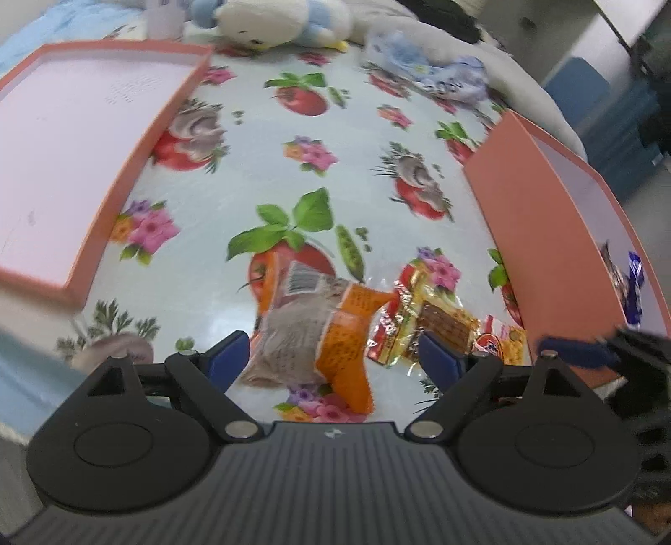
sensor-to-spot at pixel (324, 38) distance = 0.40 metres
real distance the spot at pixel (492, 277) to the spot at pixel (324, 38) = 0.42 metres
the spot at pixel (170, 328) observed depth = 0.18 metres
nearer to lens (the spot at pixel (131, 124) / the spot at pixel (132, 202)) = the spot at pixel (132, 202)
